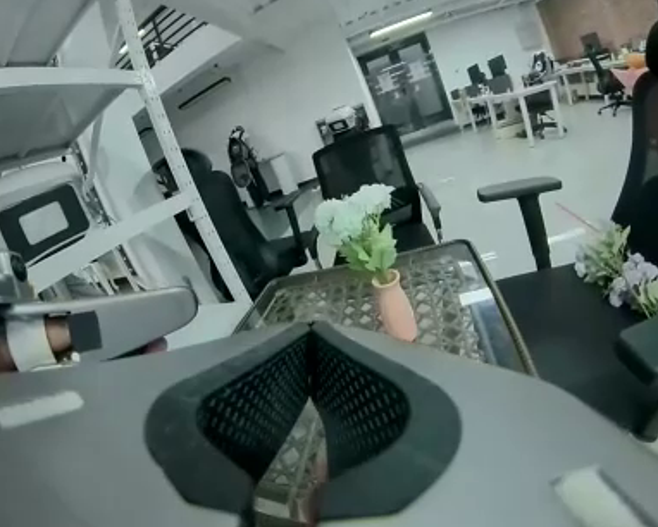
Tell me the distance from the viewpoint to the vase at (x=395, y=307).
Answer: 44.2 cm
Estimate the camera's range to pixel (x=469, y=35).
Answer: 347.7 cm
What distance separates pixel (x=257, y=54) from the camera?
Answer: 332.7 cm
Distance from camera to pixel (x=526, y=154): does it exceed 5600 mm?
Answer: no
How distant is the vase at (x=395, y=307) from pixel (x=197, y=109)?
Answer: 503.9 cm
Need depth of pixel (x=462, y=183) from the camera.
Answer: 257.9 cm
